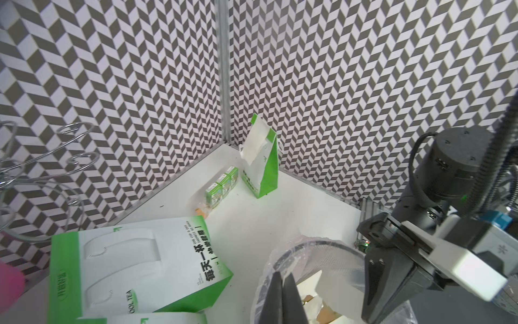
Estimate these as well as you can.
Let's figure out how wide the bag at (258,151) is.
124mm
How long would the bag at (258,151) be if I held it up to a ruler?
279mm
